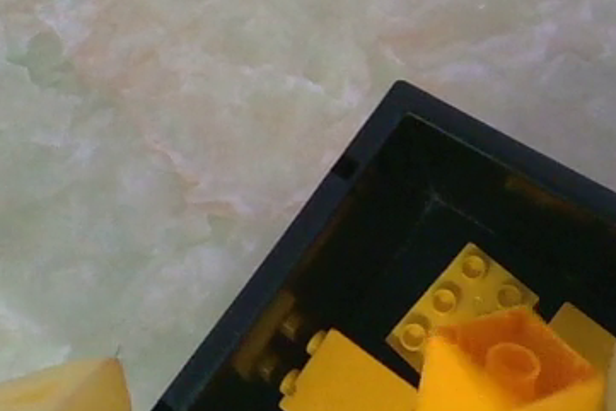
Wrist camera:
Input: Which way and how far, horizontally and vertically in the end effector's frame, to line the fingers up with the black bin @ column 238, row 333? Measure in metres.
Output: 0.035 metres left, 0.065 metres down
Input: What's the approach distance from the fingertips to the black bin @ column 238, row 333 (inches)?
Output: ~3.2 inches
